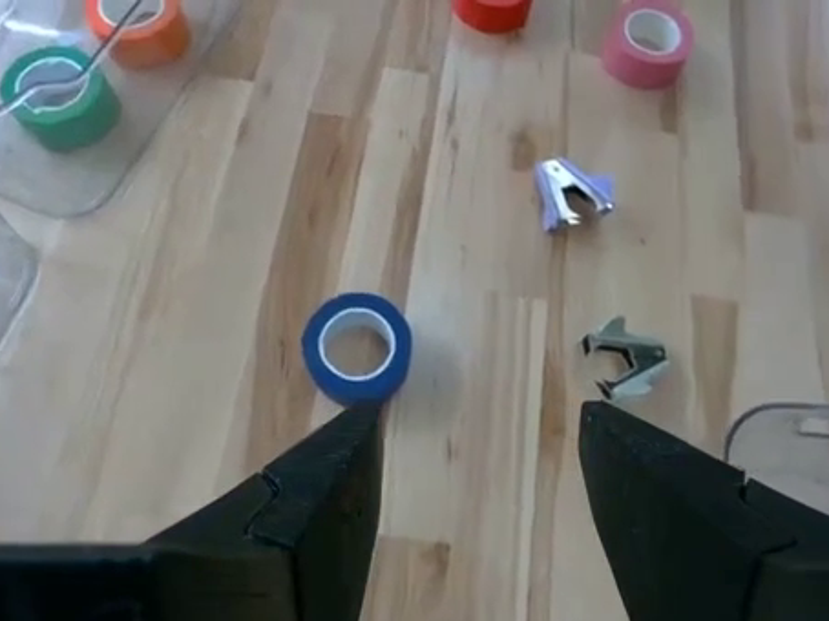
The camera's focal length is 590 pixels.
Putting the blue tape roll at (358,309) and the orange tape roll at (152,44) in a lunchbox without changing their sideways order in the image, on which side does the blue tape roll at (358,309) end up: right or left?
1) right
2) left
1)

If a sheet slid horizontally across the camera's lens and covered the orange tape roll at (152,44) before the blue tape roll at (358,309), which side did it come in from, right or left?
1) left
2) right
1)

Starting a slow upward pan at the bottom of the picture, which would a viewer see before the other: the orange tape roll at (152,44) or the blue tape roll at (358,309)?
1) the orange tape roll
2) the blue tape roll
2)

